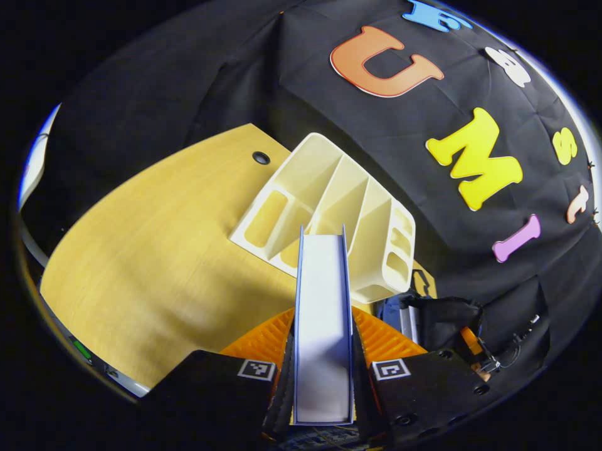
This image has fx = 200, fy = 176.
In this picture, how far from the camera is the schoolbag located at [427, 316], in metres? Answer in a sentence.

Seen from the camera, the schoolbag located at [427, 316] lies at a depth of 0.420 metres.

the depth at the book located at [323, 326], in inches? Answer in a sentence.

The distance between the lens and the book located at [323, 326] is 4.1 inches.

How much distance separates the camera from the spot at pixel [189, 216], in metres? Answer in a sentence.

The spot at pixel [189, 216] has a depth from the camera of 0.296 metres.

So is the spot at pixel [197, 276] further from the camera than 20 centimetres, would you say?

Yes.

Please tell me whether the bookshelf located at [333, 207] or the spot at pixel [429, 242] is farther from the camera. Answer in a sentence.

Between the bookshelf located at [333, 207] and the spot at pixel [429, 242], the one lying at greater depth is the spot at pixel [429, 242].

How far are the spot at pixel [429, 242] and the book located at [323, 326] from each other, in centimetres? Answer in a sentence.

Measured point to point, the spot at pixel [429, 242] and the book located at [323, 326] are 77.1 centimetres apart.

